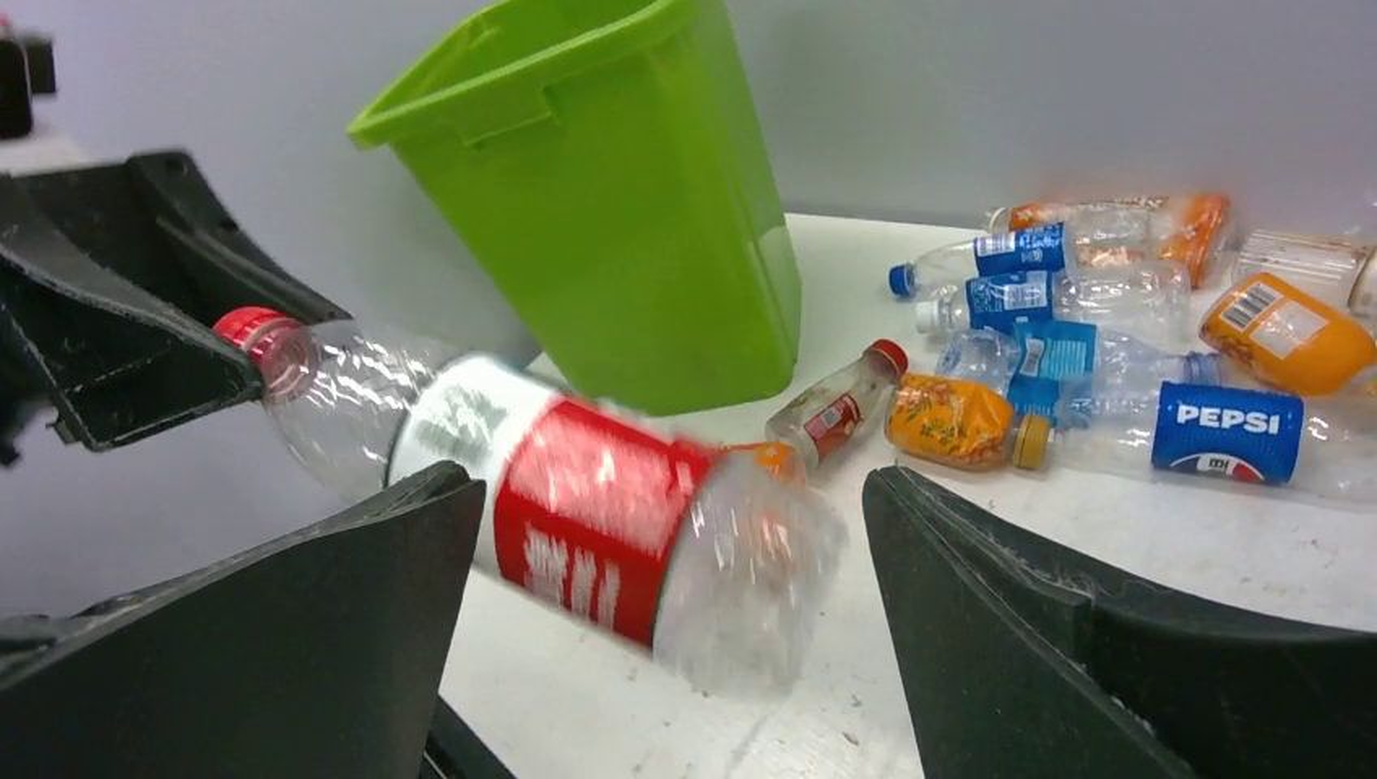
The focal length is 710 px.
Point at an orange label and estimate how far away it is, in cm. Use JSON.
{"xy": [949, 421], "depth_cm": 54.5}
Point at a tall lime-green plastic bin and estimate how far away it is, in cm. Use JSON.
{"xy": [565, 125], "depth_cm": 51.2}
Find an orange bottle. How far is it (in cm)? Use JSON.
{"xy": [1288, 340], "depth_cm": 47.5}
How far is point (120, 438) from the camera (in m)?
0.253
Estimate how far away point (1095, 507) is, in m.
0.504
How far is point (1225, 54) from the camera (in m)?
0.533
